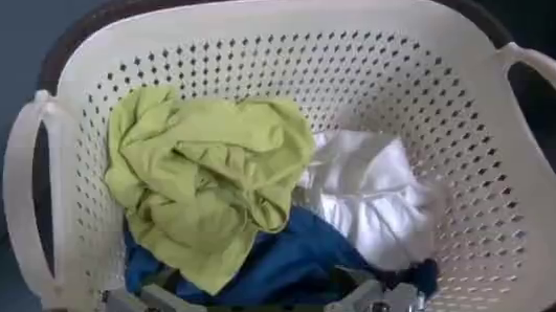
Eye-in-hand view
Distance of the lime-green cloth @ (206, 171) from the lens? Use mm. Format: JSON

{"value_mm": 322}

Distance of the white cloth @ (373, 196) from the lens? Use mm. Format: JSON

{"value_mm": 341}

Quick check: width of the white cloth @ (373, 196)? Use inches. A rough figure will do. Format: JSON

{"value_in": 4}

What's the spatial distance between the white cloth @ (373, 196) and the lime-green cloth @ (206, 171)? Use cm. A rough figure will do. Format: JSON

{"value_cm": 17}

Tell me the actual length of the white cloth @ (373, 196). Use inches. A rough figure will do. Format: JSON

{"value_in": 6}

